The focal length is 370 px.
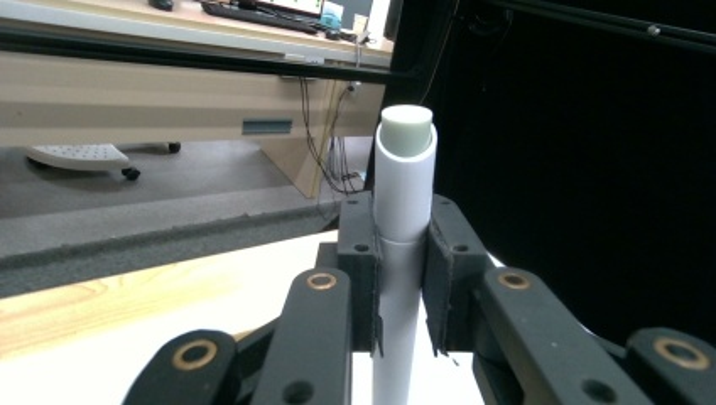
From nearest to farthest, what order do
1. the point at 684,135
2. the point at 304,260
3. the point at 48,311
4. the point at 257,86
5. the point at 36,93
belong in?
the point at 48,311, the point at 304,260, the point at 684,135, the point at 36,93, the point at 257,86

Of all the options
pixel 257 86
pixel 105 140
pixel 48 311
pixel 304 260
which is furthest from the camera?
pixel 257 86

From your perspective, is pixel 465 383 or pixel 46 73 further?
pixel 46 73

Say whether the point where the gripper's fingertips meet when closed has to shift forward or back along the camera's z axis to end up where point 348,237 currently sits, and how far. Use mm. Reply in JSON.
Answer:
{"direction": "back", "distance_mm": 27}

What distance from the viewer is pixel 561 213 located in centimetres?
127.0

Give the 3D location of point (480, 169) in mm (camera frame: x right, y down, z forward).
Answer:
(509, -139, 1532)

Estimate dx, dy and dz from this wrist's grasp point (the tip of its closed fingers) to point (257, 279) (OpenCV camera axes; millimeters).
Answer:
(-135, 88, 342)

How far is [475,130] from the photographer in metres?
1.523

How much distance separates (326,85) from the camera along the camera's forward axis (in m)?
1.561

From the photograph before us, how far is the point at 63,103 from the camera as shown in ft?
3.548

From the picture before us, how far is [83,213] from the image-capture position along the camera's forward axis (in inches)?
53.63

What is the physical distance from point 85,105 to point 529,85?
1461 mm

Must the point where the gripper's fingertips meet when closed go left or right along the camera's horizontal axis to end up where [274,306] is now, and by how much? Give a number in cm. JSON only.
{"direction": "left", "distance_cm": 10.2}

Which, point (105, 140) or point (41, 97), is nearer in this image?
point (41, 97)

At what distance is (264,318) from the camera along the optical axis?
15.16 inches

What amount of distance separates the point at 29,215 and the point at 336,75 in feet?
3.912

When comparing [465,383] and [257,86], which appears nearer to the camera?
[465,383]

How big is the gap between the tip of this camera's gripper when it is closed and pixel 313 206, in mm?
1682

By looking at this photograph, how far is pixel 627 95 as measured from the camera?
1.047m

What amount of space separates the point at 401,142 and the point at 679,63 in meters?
1.229

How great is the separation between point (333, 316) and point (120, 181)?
184.5 cm

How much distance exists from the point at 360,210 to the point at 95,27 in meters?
1.240

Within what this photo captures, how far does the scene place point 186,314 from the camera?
0.365m

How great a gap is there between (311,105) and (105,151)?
0.893m

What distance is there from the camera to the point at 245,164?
198.6 centimetres

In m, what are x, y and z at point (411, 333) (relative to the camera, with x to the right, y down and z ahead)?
(0.016, 0.041, 0.114)

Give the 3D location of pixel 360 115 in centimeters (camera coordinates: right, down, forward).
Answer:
(0.9, -41.8, 175.9)
